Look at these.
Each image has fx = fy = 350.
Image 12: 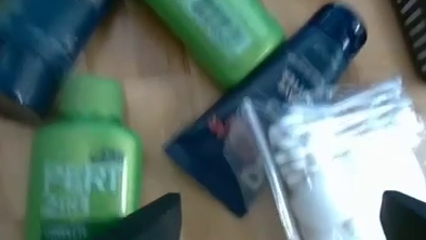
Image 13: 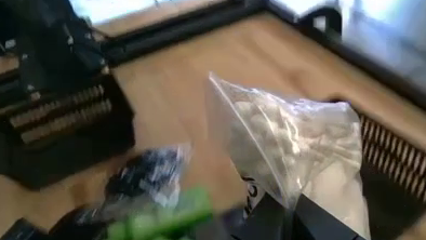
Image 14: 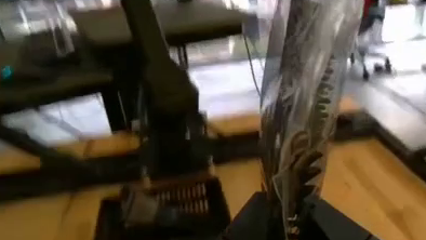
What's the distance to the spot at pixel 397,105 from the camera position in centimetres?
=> about 249.8 centimeters
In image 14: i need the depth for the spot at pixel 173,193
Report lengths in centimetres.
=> about 48.2 centimeters
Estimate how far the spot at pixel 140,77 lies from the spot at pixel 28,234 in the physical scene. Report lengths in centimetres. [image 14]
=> about 26.8 centimeters
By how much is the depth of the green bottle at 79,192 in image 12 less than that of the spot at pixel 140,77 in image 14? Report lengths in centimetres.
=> 43.1 centimeters
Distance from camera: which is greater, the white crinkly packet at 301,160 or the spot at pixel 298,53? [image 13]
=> the spot at pixel 298,53
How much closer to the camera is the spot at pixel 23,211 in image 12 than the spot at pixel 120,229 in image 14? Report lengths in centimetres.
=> 30.4 centimeters
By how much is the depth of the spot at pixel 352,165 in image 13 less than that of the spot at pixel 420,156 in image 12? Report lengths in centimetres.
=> 2.6 centimeters
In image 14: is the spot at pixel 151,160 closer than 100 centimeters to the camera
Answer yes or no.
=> yes
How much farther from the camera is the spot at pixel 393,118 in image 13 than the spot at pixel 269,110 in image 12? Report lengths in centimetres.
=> 26.2 centimeters
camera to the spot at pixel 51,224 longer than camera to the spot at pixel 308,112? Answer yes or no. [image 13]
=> yes
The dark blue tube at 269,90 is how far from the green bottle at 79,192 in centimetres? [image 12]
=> about 8.3 centimeters
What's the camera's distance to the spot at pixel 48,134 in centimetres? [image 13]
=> about 48.1 centimeters
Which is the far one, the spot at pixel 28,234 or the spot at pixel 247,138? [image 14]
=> the spot at pixel 247,138
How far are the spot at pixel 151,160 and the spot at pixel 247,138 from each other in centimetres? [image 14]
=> about 17.8 centimeters
